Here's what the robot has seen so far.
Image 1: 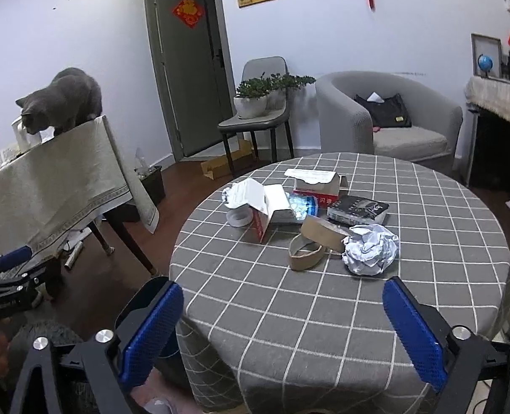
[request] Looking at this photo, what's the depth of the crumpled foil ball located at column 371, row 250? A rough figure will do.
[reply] Approximately 232 mm.
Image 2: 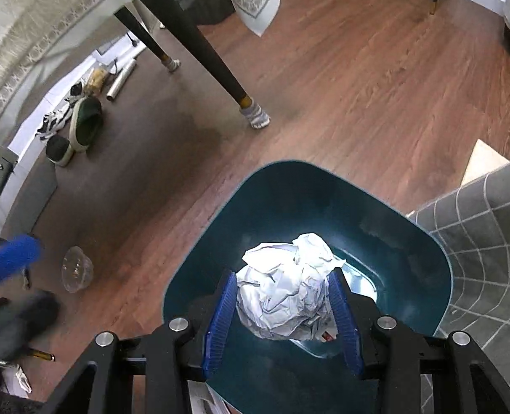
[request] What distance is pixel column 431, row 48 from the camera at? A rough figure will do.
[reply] That's 584 mm.
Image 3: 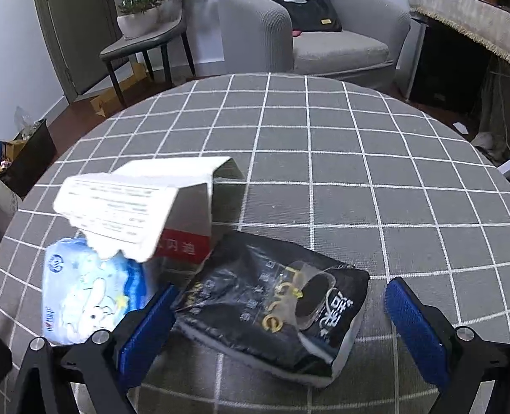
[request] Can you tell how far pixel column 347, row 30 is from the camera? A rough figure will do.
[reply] Roughly 933 mm.
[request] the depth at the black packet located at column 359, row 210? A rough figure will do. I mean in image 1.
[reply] Roughly 319 mm.
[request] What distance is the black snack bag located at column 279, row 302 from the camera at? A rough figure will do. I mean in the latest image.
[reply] The black snack bag located at column 279, row 302 sits about 99 mm away.
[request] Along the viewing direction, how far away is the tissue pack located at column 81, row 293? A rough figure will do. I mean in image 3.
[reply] That's 112 mm.
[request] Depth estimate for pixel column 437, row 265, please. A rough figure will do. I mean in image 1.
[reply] Pixel column 437, row 265 sits about 227 mm away.
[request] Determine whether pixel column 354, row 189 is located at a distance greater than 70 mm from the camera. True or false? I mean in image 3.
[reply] True.
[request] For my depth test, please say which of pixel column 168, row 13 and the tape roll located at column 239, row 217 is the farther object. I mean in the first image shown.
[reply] That's pixel column 168, row 13.
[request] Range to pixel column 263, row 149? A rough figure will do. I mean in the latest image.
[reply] Estimated at 188 mm.
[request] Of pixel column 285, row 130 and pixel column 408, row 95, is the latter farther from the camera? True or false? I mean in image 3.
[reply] True.
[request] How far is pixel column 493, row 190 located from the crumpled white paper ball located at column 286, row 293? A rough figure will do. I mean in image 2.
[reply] Roughly 166 mm.
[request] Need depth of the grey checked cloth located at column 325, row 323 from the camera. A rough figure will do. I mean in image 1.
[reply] It's about 208 mm away.
